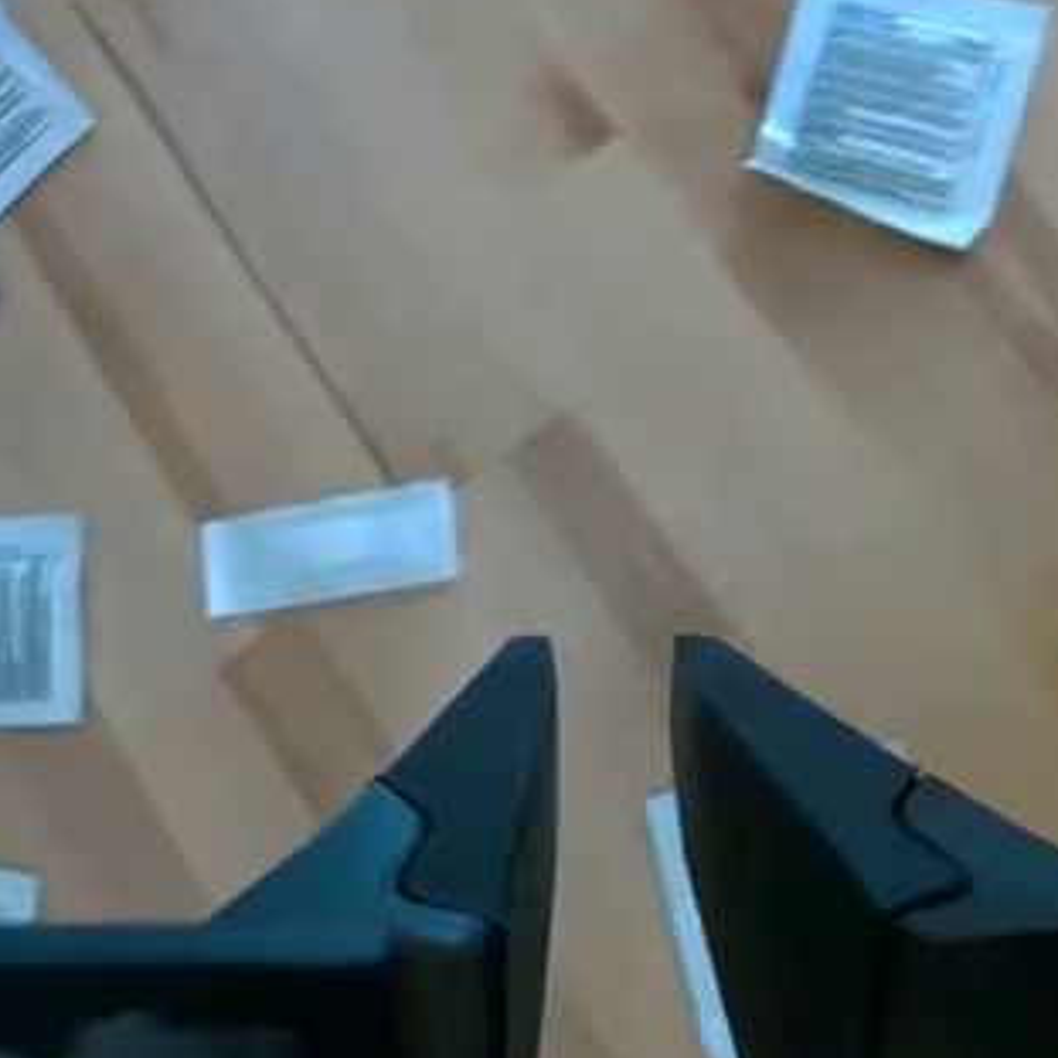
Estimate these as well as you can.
End to end, the narrow plain white strip near (352,546) spans about 6.0 cm.
For the narrow plain white strip near (352,546), the width is 2.2 cm.
The narrow plain white strip near (352,546) has a depth from the camera of 25.0 cm.
